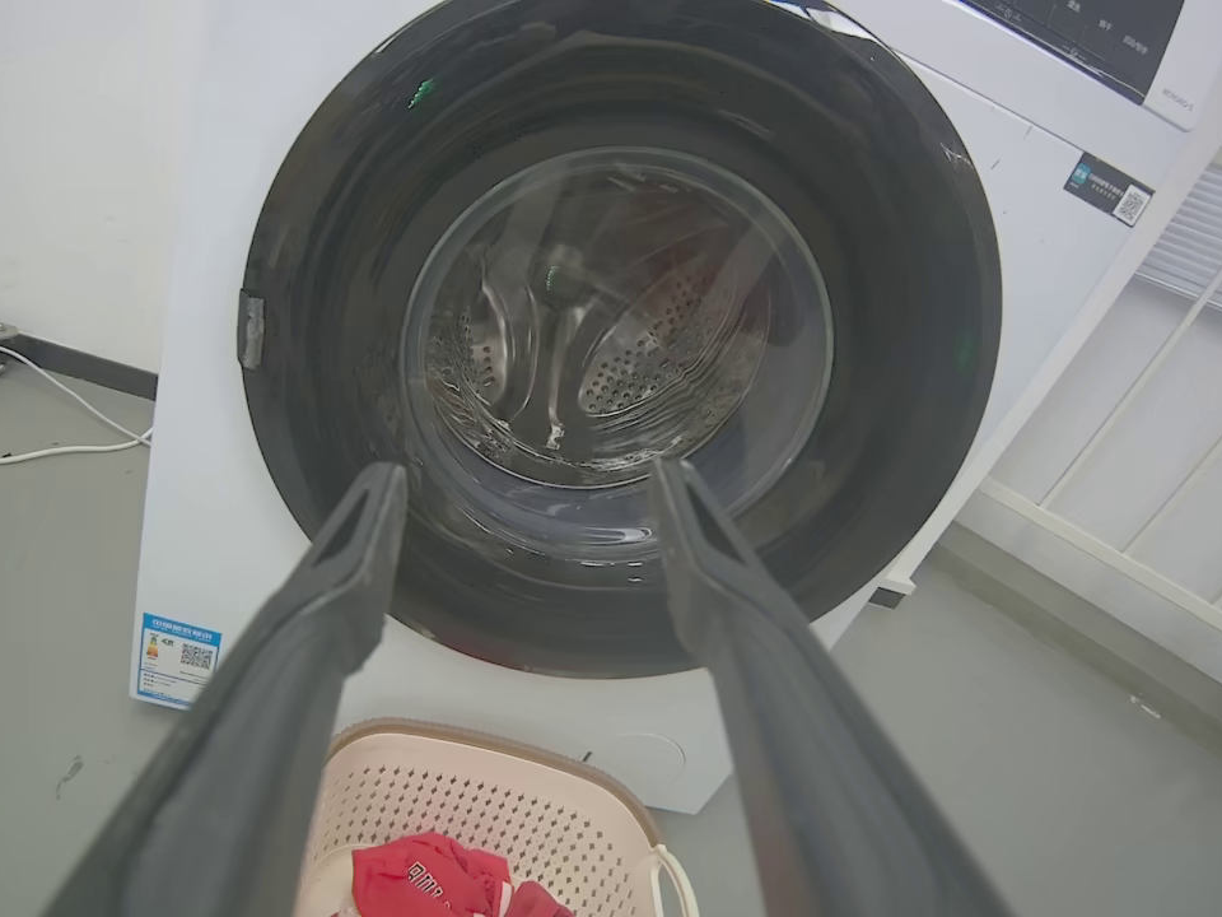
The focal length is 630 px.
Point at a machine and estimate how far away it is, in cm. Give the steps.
Position in the image: (598, 237)
Edge pixels: (167, 322), (1011, 412)
Size in pixels = sqrt((1011 - 167)^2 + (412 - 322)^2) = 849 px
Real size: about 62.0 cm
Distance = focal length * real size / size in pixels = 630 * 62.0 / 849 = 46.0 cm
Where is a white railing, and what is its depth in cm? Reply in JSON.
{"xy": [1203, 609], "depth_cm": 148.5}
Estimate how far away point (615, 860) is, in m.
0.543
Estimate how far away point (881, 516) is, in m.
0.459
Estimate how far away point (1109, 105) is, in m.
0.401
